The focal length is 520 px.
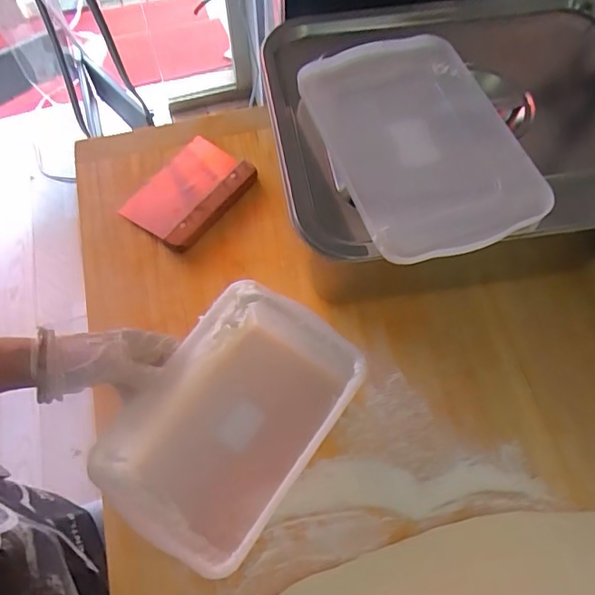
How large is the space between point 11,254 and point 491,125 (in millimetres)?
1554

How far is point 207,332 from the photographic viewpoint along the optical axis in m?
0.484

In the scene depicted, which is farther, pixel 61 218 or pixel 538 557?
pixel 61 218

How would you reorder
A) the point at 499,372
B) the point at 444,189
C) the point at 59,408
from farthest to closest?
the point at 59,408 → the point at 499,372 → the point at 444,189

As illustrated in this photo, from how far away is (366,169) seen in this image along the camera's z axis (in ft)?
1.544

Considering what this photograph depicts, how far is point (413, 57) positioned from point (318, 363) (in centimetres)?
31.7

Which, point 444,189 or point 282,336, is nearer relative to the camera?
point 444,189

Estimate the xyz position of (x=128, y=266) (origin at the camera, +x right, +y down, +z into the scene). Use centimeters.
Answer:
(-19.3, -3.6, 58.8)

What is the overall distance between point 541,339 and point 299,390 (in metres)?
0.285

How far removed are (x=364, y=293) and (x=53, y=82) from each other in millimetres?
1250

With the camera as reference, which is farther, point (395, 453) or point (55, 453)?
point (55, 453)

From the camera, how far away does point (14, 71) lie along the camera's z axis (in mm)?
1277

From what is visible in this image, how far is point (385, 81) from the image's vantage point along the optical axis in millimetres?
503

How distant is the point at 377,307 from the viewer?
0.572 m

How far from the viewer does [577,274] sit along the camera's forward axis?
59.6 cm

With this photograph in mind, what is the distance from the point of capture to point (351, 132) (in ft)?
1.611

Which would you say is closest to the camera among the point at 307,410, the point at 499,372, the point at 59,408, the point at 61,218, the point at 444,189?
the point at 444,189

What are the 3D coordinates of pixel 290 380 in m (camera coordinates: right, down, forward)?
(-0.007, 0.082, 0.508)

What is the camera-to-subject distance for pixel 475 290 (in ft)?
1.918

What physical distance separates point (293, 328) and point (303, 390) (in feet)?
0.204

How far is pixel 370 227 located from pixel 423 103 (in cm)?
14.7

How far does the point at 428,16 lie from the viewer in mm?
565

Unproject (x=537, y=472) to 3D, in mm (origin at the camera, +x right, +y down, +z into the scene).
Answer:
(238, 173, 512)
